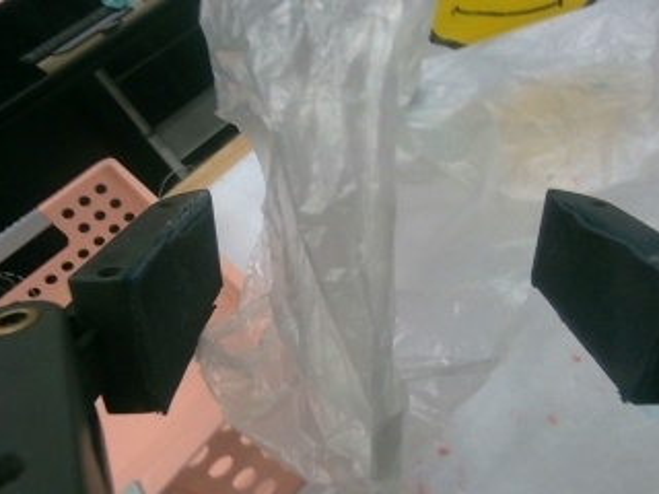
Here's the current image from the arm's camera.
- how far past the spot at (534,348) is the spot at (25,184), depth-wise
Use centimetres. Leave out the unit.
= 140.8
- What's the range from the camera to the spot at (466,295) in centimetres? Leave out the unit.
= 22.8
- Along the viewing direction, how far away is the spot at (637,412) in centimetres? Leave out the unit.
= 16.0
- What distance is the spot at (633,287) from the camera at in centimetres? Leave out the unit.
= 7.6
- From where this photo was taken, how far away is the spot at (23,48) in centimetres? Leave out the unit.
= 142.5
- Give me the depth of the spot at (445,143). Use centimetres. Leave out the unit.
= 31.6
